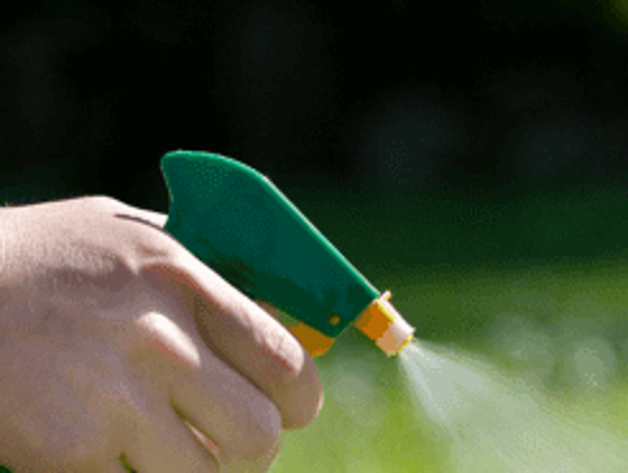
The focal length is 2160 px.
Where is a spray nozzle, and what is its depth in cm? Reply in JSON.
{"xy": [274, 251], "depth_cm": 68.8}
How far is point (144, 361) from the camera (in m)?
0.651
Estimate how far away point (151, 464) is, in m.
0.662
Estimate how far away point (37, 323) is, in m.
0.645
